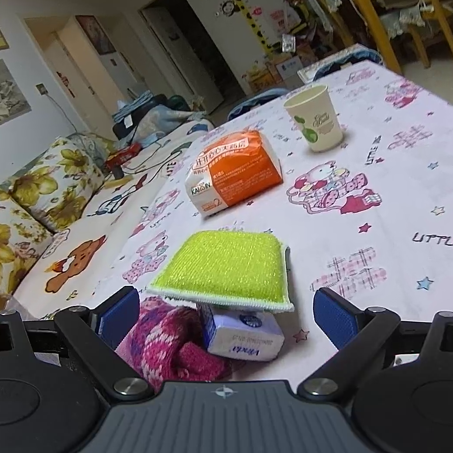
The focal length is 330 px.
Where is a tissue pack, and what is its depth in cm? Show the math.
Position in the image: (241, 334)
Opposite edges: (202, 329), (284, 341)
Apparent size = √((284 - 202)² + (341 - 329)²) = 83 px
Real size ≈ 4.9 cm
Distance = focal length · real size / apparent size = 330 · 4.9 / 83 = 19.5 cm
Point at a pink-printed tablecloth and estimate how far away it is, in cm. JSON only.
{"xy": [442, 221], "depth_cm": 21.2}
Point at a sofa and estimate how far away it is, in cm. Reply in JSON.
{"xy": [27, 199], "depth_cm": 119.7}
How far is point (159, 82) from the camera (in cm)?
366.6
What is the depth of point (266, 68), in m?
3.62
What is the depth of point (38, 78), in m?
1.78
